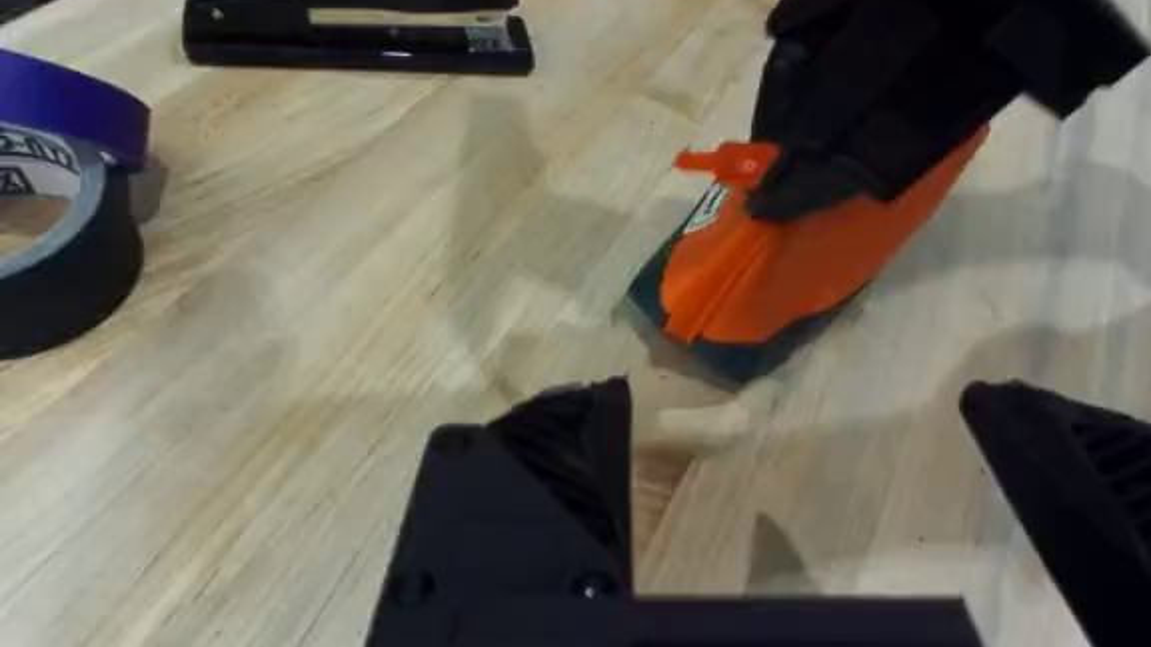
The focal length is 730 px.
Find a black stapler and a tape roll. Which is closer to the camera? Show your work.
Black stapler: pixel (432, 24), depth ≈ 41.1 cm
Tape roll: pixel (68, 278), depth ≈ 27.4 cm
Depths: 27.4 < 41.1
Answer: tape roll
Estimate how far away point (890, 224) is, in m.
0.357
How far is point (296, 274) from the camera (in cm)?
33.4
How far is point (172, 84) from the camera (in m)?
0.372
